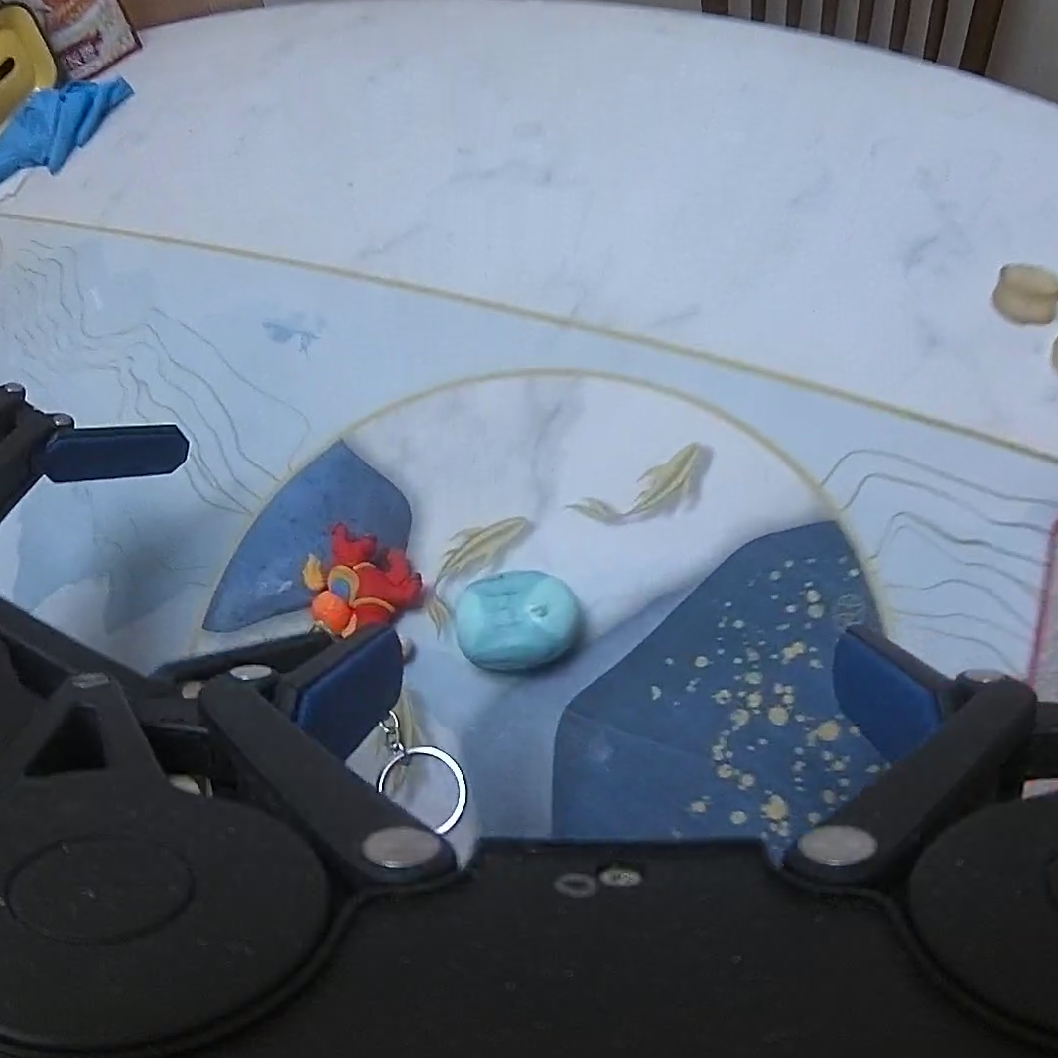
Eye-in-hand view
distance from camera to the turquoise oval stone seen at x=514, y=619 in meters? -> 0.221
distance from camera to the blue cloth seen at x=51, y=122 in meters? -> 0.457
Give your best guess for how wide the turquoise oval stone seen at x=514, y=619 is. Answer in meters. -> 0.039
